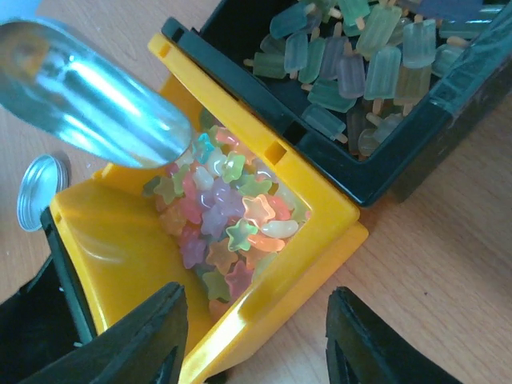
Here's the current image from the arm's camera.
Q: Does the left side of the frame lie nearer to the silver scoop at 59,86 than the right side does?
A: yes
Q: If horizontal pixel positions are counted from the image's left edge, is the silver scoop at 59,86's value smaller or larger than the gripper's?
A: smaller
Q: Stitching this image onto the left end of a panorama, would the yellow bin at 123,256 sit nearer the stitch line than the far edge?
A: no
